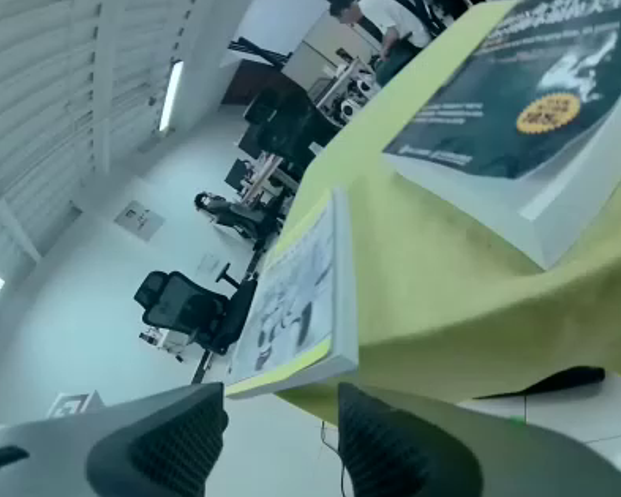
Where along the depth axis is the point at <460, 354>, counting from the camera?
A: 0.9 feet
B: 0.4 feet
C: 1.9 feet
D: 0.2 feet
B: 0.4 feet
Which lies at a shorter distance from the camera: the point at <196, 119> or the point at <337, 160>?
A: the point at <337, 160>
B: the point at <196, 119>
A: the point at <337, 160>
From the camera, how far is the point at <242, 273>?
A: 6.8 feet
B: 11.8 feet
B: 11.8 feet
How far away from the viewer does the point at <125, 220> sit?
A: 2.4 feet
B: 4.8 feet
C: 9.4 feet
C: 9.4 feet
How much distance separates the camera from the point at <98, 229>?
A: 3.5 feet
B: 8.5 feet
C: 5.4 feet
D: 13.4 feet
B: 8.5 feet
Calculate the distance from the point at <460, 354> to the point at <196, 119>.
A: 17.8 feet
B: 11.6 feet
C: 27.2 feet
D: 41.6 feet
A: 17.8 feet
Give me the range from the camera to the point at <138, 117>.
A: 3.0 feet
B: 9.8 feet
C: 5.4 feet
B: 9.8 feet
how far between the point at <138, 117> and the point at <125, 220>
A: 5.5 feet
B: 11.9 feet
A: 5.5 feet
